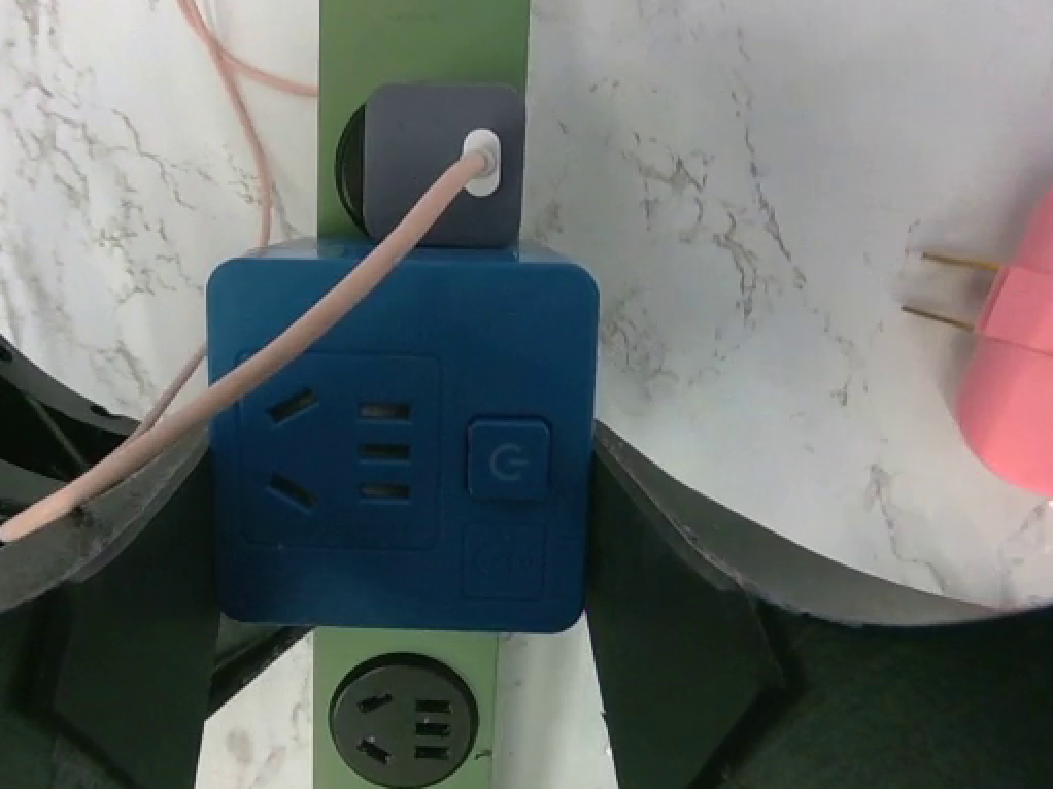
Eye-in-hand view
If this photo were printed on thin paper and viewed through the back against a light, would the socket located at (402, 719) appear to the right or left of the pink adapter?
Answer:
right
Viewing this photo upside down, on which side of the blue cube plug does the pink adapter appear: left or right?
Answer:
left
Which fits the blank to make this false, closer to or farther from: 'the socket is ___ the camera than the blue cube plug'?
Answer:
closer to
